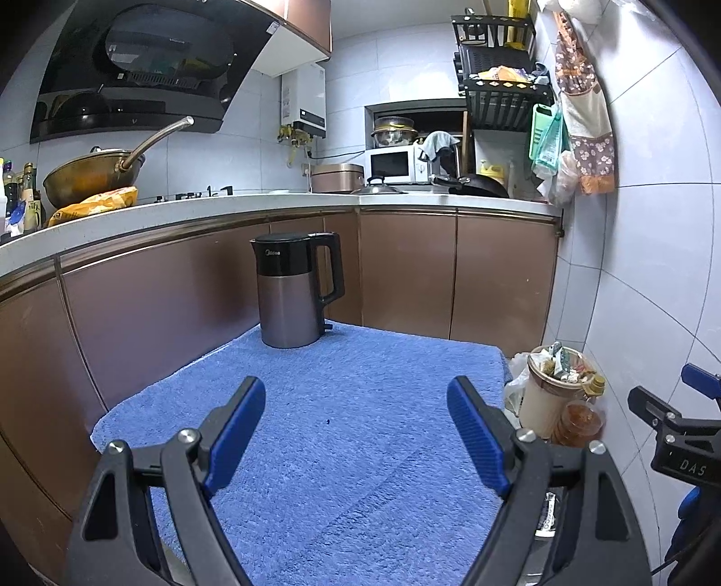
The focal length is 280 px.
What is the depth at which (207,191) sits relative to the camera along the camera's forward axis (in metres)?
1.067

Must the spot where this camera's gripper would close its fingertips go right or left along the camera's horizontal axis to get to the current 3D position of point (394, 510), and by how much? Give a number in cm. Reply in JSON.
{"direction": "right", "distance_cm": 4.1}

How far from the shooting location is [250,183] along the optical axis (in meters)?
1.302

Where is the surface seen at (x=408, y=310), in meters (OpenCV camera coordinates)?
(0.244, 0.037, 1.294)

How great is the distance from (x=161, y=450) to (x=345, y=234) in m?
1.145

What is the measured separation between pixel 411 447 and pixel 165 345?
0.496 m

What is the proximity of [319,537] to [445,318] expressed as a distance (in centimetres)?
113.2

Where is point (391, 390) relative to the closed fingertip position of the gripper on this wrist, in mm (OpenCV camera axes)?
(59, 111, 315)

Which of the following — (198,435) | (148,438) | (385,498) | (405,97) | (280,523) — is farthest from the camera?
(405,97)

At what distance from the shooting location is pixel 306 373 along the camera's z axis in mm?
501

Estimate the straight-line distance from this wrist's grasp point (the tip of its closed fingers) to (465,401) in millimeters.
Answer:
55

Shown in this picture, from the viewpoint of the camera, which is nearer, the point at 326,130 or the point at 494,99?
the point at 494,99

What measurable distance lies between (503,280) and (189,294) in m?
1.125

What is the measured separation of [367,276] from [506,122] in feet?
3.907

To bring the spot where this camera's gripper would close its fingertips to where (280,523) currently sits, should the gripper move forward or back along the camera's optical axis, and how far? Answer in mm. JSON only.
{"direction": "forward", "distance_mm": 83}

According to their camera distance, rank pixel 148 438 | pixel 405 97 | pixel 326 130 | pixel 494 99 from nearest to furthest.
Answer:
1. pixel 148 438
2. pixel 494 99
3. pixel 405 97
4. pixel 326 130

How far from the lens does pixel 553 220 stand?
88.3 cm

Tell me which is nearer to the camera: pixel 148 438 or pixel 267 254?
pixel 148 438

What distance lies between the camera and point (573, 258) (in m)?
0.758

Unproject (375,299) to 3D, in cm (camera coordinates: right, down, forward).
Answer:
(9.1, -1.5, 134.9)

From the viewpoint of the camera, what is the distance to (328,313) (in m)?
1.099

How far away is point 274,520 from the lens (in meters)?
0.217

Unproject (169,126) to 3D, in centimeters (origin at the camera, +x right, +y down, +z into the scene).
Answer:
(-40.1, -37.9, 40.1)

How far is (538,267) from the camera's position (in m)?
0.977

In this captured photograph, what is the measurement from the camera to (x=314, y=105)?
1429mm

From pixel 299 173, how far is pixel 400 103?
2.743 feet

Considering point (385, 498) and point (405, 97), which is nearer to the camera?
point (385, 498)
